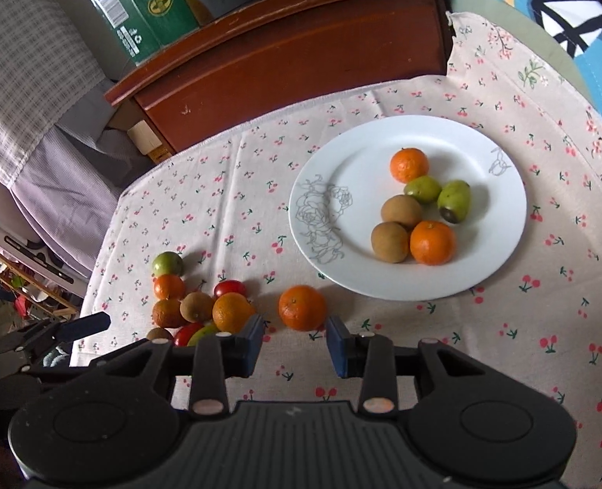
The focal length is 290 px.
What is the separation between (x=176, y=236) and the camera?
1.036 feet

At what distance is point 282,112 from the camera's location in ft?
1.23

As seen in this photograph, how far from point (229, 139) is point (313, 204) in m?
0.22

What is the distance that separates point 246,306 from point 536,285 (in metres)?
0.21

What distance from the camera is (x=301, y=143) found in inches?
12.88

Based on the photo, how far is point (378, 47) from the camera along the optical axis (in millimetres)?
297

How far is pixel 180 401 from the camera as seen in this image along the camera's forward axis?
0.19 metres

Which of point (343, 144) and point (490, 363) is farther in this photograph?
point (343, 144)

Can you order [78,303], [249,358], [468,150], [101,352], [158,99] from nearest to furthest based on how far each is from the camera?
[249,358]
[468,150]
[101,352]
[158,99]
[78,303]

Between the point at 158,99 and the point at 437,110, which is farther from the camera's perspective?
the point at 158,99

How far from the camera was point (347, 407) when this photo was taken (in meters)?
0.06

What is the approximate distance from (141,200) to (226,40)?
0.27 metres

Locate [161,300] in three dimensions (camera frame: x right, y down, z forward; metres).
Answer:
(-0.123, 0.049, 0.232)

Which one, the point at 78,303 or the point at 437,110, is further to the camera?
the point at 78,303

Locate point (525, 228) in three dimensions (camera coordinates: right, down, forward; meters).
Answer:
(0.174, -0.014, 0.174)

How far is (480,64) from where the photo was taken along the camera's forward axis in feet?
0.78

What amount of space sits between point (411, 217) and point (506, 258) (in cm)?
7.5

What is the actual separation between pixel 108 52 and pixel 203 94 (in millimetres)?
538

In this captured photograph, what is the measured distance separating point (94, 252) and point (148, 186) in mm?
329

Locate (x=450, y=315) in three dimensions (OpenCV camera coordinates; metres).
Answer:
(0.098, 0.045, 0.167)

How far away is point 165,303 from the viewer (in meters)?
0.23

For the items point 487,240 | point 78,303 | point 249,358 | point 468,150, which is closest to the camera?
point 249,358

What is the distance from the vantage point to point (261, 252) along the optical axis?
0.837 feet
